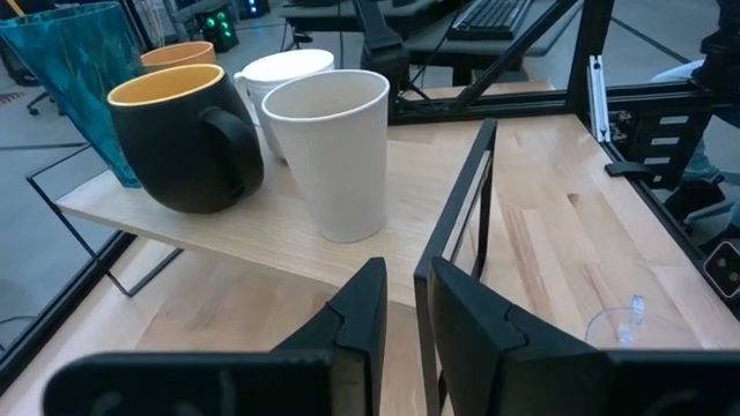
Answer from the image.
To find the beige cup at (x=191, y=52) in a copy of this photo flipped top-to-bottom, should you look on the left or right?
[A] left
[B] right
A
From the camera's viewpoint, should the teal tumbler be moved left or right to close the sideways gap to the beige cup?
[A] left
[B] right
B
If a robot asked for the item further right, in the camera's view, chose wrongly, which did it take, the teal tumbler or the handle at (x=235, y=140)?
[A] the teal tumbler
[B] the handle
A
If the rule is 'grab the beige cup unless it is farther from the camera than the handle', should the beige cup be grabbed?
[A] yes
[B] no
B
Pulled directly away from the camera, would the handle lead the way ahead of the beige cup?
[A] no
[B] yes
A
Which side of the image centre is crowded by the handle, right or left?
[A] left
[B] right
A
